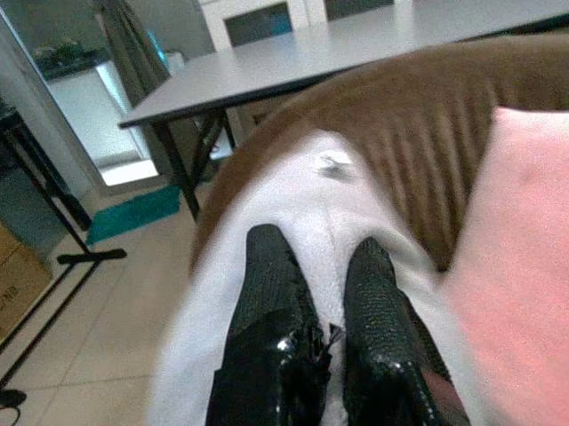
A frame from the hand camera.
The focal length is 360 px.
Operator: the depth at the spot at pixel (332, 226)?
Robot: 8.1 centimeters.
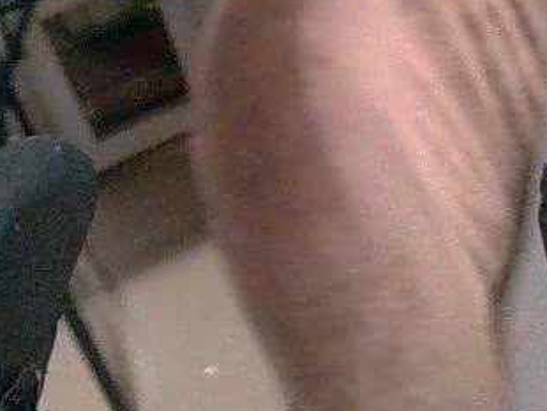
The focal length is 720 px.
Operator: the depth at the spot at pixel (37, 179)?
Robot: 8.1 centimeters.
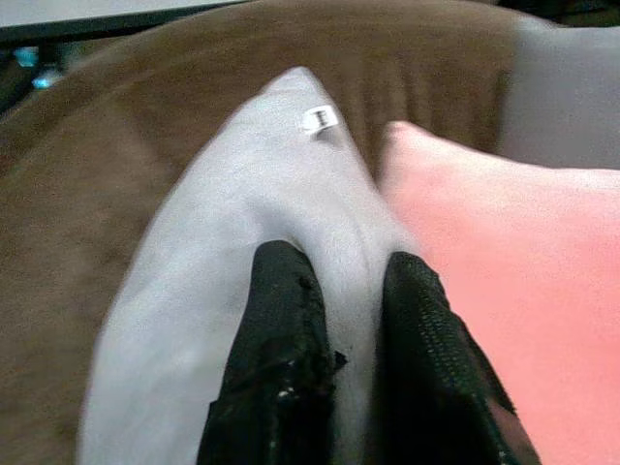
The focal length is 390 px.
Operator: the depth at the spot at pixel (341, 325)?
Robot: 7.1 centimeters.
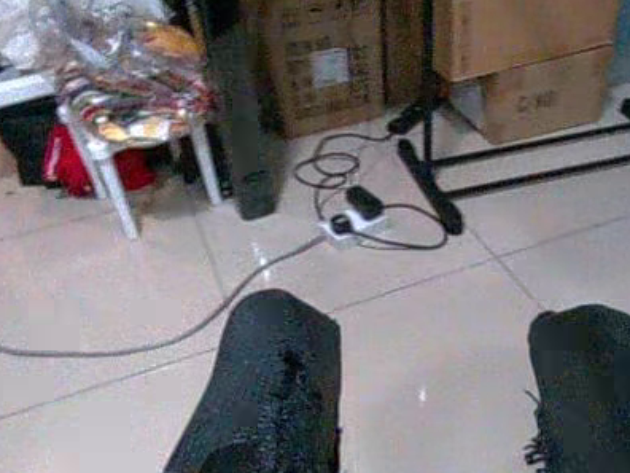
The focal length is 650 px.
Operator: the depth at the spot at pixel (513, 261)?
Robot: 121.0 centimeters.
